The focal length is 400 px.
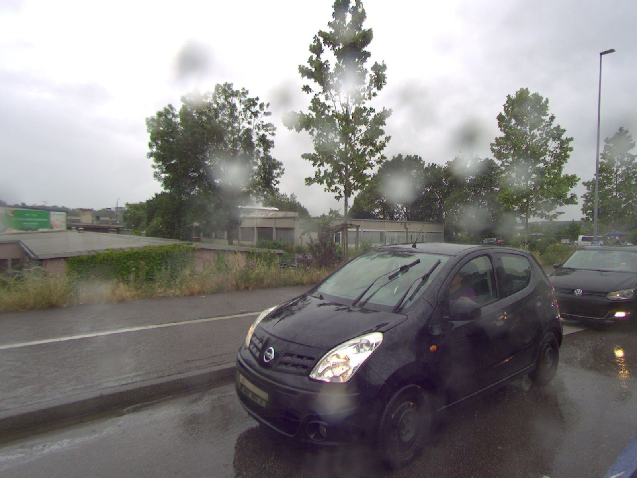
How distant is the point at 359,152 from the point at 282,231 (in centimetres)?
3824

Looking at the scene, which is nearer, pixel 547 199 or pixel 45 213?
pixel 547 199

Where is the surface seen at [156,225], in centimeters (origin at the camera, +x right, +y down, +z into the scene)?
(-2302, -183, 5738)

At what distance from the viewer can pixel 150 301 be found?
7364 millimetres

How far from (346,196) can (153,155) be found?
26.1 meters

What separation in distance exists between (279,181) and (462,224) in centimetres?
4649

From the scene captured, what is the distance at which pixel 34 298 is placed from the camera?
6739mm

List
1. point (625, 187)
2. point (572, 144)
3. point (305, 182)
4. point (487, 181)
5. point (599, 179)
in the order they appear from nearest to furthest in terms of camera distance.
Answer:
point (305, 182) → point (572, 144) → point (599, 179) → point (625, 187) → point (487, 181)

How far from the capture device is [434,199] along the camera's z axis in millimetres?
72425

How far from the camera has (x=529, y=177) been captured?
1950 cm

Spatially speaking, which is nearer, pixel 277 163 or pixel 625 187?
pixel 625 187

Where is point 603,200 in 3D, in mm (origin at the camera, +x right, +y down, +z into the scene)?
(20035, -2630, 26859)

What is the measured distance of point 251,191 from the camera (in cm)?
4149

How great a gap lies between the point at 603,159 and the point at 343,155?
2533 centimetres

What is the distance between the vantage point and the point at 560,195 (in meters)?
19.2

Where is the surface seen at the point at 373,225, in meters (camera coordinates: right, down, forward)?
(7.69, -1.86, 54.97)

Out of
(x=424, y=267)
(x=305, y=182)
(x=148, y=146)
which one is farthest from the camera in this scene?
(x=148, y=146)

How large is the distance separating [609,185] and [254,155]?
3054 centimetres

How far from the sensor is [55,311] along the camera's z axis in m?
6.56

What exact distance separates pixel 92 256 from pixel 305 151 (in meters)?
10.8

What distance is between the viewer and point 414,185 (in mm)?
70551

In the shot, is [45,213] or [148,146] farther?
[45,213]

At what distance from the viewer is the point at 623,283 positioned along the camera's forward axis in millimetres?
6408
